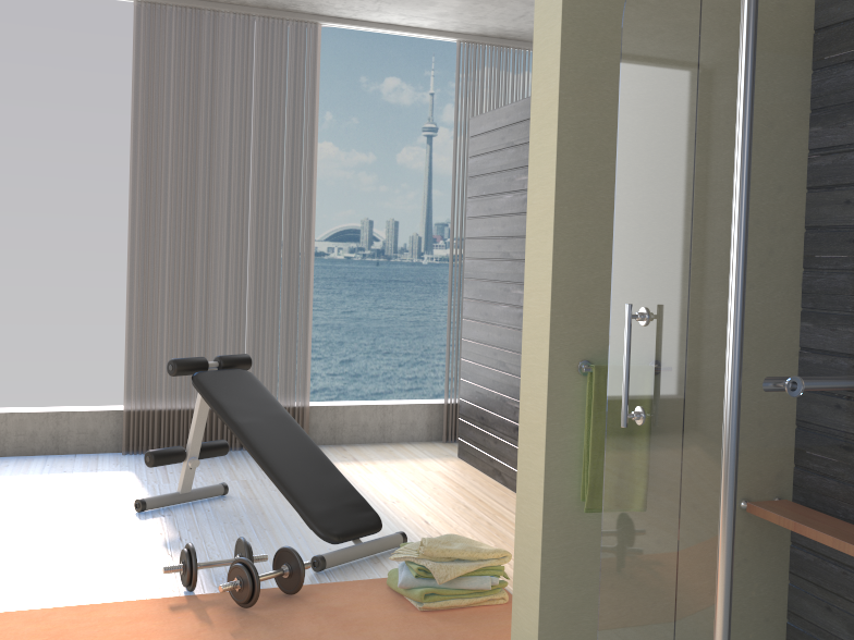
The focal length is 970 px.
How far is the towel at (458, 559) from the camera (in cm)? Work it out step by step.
Opposite edges: (394, 560), (508, 551)
Physical span ~ 43.7 cm
Span in pixels = sqrt((508 - 394)**2 + (560 - 551)**2) = 114 px
Distance = focal length * physical span / span in pixels = 970 * 43.7 / 114 = 371.8 cm
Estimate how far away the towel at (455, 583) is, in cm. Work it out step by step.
Opposite edges: (398, 572), (491, 588)
Physical span ~ 35.9 cm
Span in pixels = sqrt((491 - 398)**2 + (588 - 572)**2) = 94 px
Distance = focal length * physical span / span in pixels = 970 * 35.9 / 94 = 370.5 cm
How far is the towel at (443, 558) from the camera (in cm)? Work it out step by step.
Opposite edges: (390, 558), (511, 554)
Physical span ~ 45.5 cm
Span in pixels = sqrt((511 - 390)**2 + (558 - 554)**2) = 121 px
Distance = focal length * physical span / span in pixels = 970 * 45.5 / 121 = 364.8 cm
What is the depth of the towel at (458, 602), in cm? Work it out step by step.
Opposite edges: (411, 604), (509, 597)
Physical span ~ 37.0 cm
Span in pixels = sqrt((509 - 411)**2 + (604 - 597)**2) = 98 px
Distance = focal length * physical span / span in pixels = 970 * 37.0 / 98 = 366.2 cm
